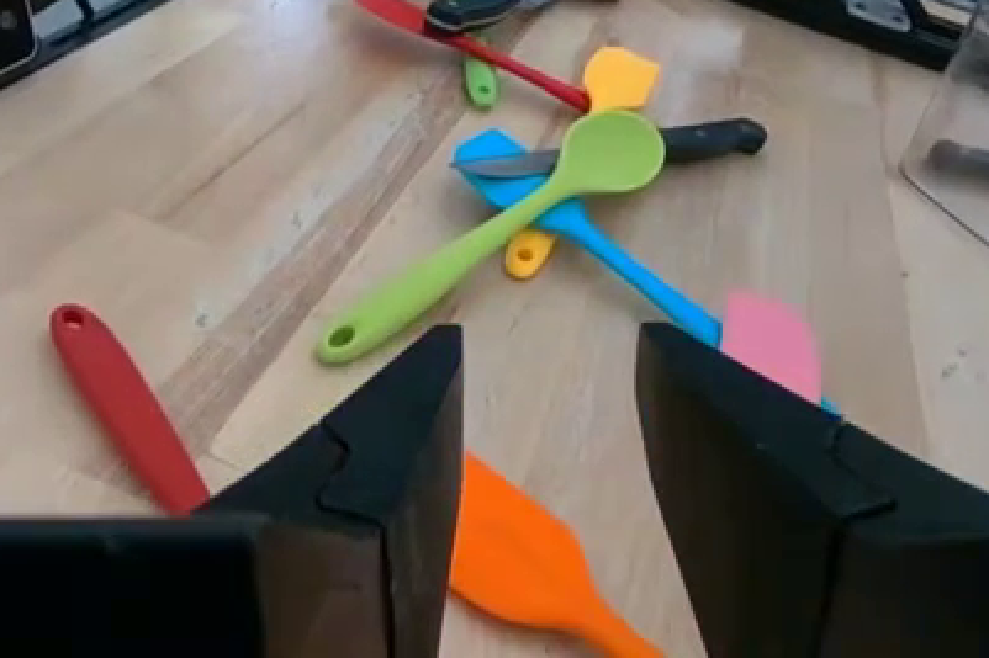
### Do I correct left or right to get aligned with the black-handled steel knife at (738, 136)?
From what I can see, right.

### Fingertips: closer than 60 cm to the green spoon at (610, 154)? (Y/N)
Y

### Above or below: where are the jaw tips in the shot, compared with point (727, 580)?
The jaw tips appear above point (727, 580) in the shot.

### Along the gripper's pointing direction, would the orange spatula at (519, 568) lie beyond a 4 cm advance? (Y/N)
Y

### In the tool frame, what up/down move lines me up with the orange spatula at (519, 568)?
Move the gripper 11.9 cm down.

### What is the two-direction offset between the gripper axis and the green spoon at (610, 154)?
Go 5.2 cm right and 4.7 cm down.

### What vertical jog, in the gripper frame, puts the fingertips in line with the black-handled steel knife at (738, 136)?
You'd move 5.8 cm down.

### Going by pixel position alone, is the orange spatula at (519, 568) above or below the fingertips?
In the image, the orange spatula at (519, 568) is below the fingertips.

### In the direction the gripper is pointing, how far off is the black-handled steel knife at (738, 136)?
Close to 33.2 cm.

